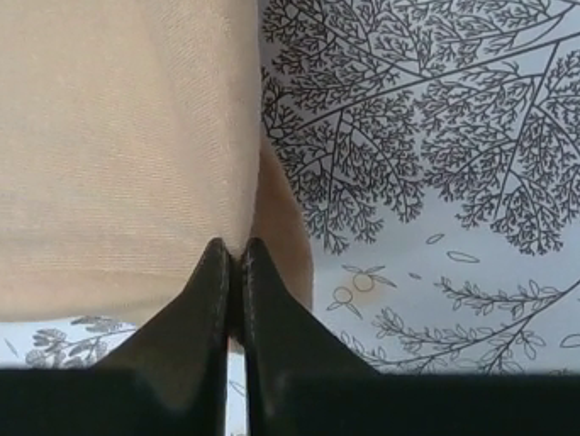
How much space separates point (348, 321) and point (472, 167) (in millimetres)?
67

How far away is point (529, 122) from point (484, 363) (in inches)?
3.04

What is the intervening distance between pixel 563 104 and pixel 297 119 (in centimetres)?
7.5

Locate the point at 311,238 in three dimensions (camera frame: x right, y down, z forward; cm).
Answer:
(0.7, 0.6, 22.0)

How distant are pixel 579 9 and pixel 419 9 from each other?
0.131 feet

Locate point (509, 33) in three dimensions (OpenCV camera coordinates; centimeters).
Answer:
(5.8, -4.9, 17.7)

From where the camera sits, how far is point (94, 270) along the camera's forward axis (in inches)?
8.88

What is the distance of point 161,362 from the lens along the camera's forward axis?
0.082 meters

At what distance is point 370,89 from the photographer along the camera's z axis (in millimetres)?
195

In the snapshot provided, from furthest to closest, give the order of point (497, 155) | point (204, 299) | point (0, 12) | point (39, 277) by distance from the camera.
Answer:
point (39, 277) > point (0, 12) > point (497, 155) > point (204, 299)

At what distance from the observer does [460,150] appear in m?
0.192

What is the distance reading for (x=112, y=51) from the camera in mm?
200

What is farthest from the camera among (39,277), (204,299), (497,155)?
(39,277)

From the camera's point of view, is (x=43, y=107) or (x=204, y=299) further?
(x=43, y=107)

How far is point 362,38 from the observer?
0.626 ft

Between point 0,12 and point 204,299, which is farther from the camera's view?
point 0,12

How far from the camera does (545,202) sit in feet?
0.623

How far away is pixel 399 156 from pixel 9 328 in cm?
19.2

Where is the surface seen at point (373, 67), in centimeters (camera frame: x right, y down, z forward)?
(2.4, -4.4, 19.3)

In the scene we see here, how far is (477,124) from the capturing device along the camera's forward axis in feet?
0.618

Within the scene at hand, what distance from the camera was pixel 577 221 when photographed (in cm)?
18.9

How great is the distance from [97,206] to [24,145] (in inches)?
1.38

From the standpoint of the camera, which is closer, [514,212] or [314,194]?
[514,212]
